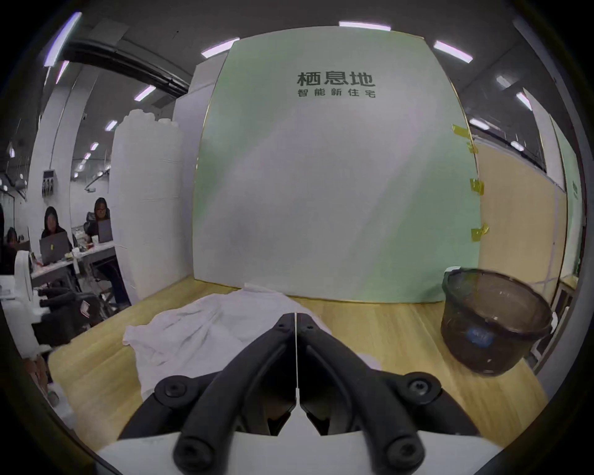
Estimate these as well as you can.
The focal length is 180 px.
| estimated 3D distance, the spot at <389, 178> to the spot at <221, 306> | 66 centimetres |
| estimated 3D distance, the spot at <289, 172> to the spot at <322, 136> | 17 centimetres |
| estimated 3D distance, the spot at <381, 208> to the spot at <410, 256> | 18 centimetres |
